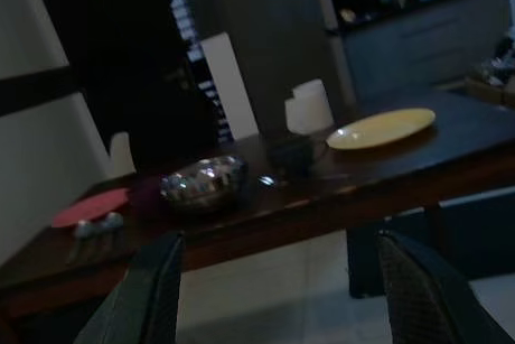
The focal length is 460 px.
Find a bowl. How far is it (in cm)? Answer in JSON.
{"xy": [209, 185], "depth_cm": 76.5}
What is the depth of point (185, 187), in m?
0.831
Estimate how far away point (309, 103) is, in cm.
111.3
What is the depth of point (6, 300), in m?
0.827
